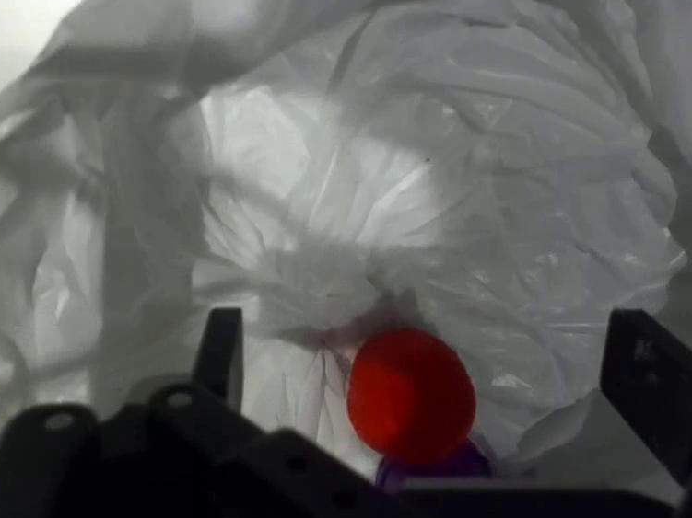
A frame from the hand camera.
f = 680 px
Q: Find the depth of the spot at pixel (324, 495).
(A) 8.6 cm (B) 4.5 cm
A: (A)
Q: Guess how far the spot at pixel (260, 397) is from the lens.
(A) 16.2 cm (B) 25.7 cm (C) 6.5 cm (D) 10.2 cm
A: (B)
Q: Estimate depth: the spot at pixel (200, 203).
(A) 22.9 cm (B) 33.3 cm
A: (A)
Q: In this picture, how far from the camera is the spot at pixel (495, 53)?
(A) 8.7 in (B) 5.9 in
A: (A)
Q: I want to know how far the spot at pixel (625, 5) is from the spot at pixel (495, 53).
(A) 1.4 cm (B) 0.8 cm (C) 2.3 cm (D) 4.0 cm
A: (D)
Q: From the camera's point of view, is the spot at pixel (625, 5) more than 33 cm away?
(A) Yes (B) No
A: (B)
